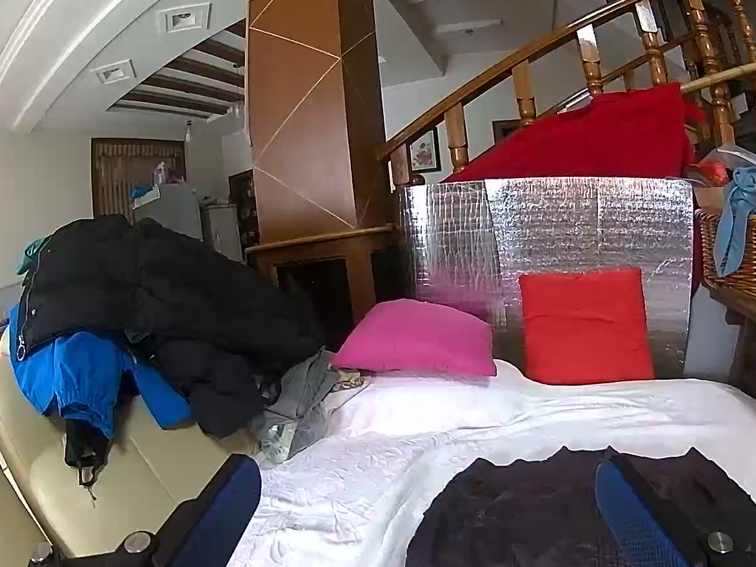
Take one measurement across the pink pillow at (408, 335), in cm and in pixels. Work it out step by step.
Real size ≈ 36.5 cm
Edges: (351, 333), (491, 340)
Size in pixels = √((491 − 351)² + (340 − 333)²) = 140 px
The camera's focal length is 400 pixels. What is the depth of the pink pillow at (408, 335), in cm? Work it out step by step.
Depth = focal length × real size ÷ size in pixels = 400 × 36.5 ÷ 140 = 104.3 cm
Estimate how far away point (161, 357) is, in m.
0.647
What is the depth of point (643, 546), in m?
0.077
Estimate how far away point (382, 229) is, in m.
1.247
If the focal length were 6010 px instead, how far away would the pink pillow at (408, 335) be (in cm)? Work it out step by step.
Depth = focal length × real size ÷ size in pixels = 6010 × 36.5 ÷ 140 = 1566.9 cm
